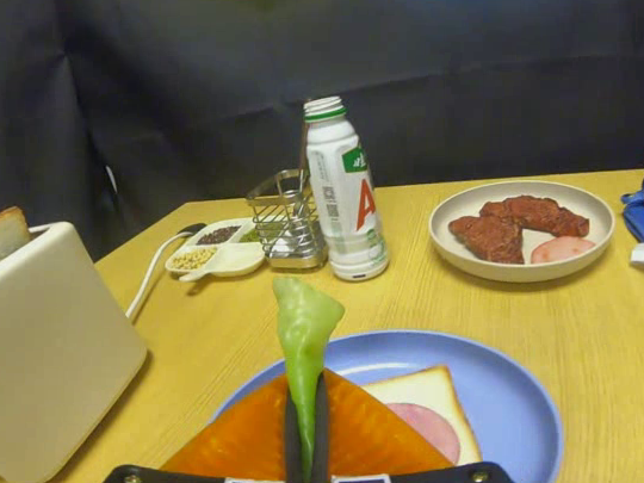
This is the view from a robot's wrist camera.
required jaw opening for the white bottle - 5.9 cm
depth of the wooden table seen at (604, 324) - 24.2 cm
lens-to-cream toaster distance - 19.9 cm
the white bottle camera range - 37.4 cm
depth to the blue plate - 19.9 cm
